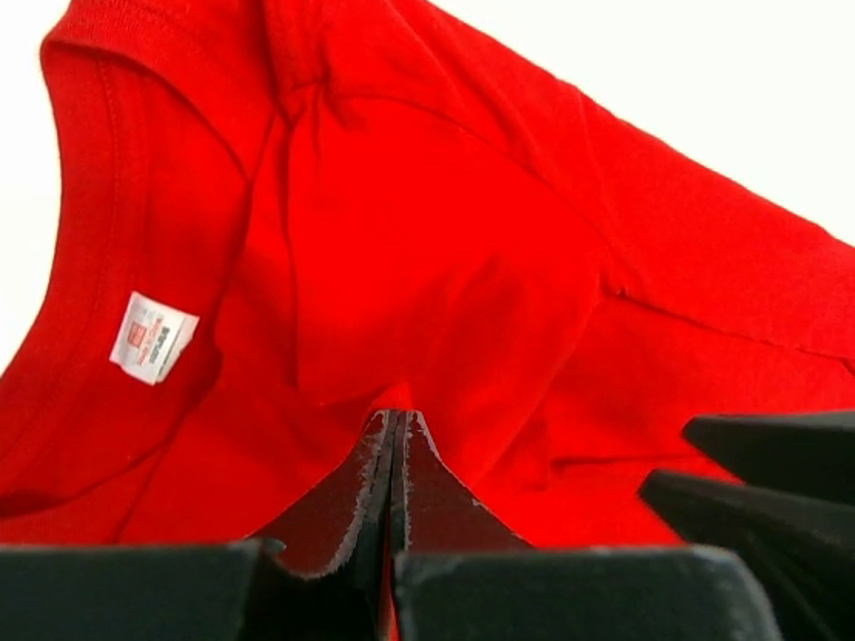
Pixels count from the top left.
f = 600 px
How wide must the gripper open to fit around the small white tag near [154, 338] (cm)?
Somewhere near 2.1 cm.

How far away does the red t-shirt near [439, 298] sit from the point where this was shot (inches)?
The depth is 10.4 in.

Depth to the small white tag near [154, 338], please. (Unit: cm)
Roughly 20.4 cm.

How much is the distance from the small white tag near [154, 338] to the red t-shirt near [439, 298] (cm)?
11.6 cm

